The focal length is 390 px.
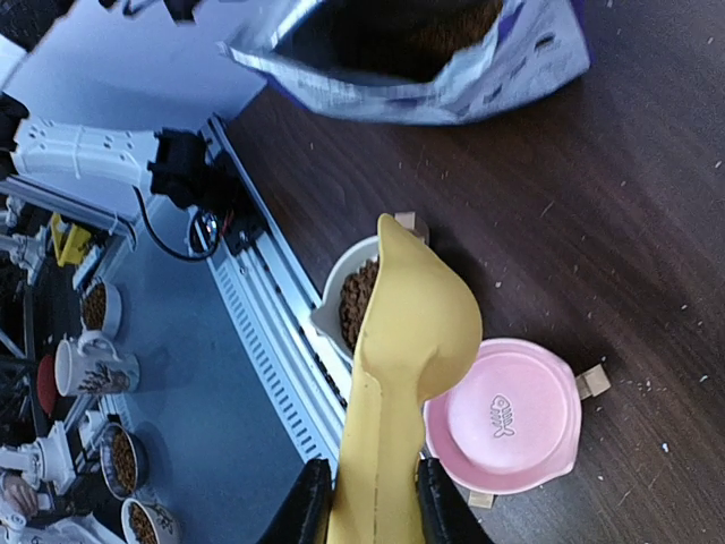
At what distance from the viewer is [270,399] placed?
436 mm

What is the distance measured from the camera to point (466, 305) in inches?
5.39

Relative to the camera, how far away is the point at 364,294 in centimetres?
36.8

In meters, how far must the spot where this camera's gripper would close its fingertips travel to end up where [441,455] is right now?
0.23

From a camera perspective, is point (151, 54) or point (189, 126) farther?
point (189, 126)

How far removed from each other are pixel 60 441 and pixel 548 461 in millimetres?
998

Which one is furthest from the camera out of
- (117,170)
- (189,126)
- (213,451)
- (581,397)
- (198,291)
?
(189,126)

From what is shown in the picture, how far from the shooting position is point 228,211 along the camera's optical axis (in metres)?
0.53

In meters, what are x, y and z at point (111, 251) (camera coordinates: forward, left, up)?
(0.728, 0.573, 0.041)

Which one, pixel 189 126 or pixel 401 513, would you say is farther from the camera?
pixel 189 126

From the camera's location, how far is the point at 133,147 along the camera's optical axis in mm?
393

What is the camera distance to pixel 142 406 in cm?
56.0

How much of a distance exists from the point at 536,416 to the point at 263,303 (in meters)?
0.34

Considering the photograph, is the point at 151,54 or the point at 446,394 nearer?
the point at 446,394

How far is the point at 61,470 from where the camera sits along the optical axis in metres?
0.61

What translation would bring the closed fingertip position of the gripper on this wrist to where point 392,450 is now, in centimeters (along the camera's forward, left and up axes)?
(-0.2, -0.5, 0.9)

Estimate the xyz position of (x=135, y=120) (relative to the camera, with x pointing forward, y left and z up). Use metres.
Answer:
(0.570, 0.419, 0.267)

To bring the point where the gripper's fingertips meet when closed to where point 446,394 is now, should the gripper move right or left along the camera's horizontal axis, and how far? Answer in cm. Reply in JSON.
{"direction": "right", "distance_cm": 6.7}

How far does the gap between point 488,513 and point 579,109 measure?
41.6cm

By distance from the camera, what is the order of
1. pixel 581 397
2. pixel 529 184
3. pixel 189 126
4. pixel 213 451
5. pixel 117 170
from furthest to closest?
pixel 189 126, pixel 213 451, pixel 117 170, pixel 529 184, pixel 581 397

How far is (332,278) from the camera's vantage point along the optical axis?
0.37 m

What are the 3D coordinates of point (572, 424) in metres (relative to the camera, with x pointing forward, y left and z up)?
(0.248, -0.155, -0.118)

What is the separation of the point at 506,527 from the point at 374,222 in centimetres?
34.7

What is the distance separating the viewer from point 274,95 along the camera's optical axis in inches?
22.66

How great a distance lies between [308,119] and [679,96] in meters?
0.48

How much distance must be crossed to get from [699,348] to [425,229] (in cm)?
29.2

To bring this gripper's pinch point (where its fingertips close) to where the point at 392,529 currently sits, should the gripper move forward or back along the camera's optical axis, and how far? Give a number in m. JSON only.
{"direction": "back", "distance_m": 0.021}
